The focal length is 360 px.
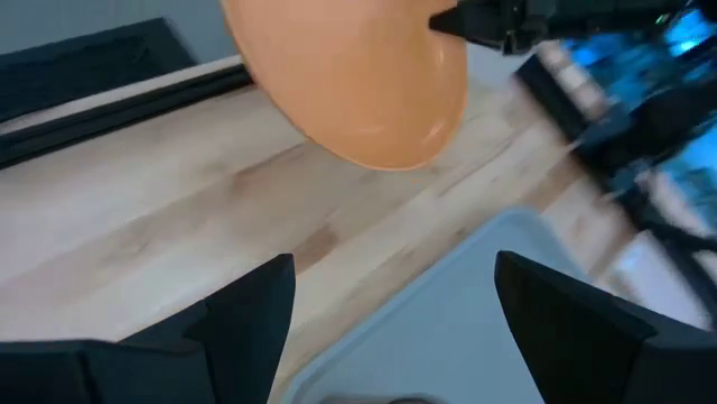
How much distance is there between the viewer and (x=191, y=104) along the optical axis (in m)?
0.410

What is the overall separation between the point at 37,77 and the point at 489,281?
0.808 meters

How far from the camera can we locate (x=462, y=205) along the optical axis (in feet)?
1.652

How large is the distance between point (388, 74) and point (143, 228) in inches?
10.78

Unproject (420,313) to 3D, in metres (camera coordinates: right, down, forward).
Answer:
(0.069, 0.125, 0.421)

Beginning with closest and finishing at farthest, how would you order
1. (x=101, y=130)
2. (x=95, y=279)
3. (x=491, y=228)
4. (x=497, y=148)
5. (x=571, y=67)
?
(x=95, y=279) → (x=101, y=130) → (x=491, y=228) → (x=497, y=148) → (x=571, y=67)

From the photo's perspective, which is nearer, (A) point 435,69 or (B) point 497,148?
(A) point 435,69

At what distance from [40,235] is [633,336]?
419mm

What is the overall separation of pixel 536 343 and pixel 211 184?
0.368 m

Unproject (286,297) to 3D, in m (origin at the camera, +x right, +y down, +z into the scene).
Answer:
(-0.020, 0.024, 0.096)

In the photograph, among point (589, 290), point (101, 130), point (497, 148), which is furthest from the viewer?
point (497, 148)

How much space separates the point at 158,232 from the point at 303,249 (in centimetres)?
14.4

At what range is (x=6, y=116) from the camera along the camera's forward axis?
0.333 m

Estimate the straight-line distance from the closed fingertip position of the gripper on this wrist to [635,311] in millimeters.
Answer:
59

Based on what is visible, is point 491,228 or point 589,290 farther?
point 491,228

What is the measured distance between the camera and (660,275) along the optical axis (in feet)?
1.960

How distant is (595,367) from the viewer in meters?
0.067

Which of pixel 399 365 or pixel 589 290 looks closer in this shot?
pixel 589 290

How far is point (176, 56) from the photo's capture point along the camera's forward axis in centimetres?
72.7

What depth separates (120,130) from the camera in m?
0.372

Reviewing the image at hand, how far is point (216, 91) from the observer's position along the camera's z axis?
424 millimetres

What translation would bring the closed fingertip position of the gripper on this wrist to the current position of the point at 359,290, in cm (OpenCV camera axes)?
(-1.3, 7.5, 29.8)

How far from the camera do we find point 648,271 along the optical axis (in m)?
0.590

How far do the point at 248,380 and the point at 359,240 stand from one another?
356 mm

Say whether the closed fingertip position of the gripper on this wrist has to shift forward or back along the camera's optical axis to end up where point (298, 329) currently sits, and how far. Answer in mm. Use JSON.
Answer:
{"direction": "forward", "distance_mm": 260}

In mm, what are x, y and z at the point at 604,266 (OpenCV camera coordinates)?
(385, 96, 570)

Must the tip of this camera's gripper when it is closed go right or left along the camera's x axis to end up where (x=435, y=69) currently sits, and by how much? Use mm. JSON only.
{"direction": "right", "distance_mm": 60}
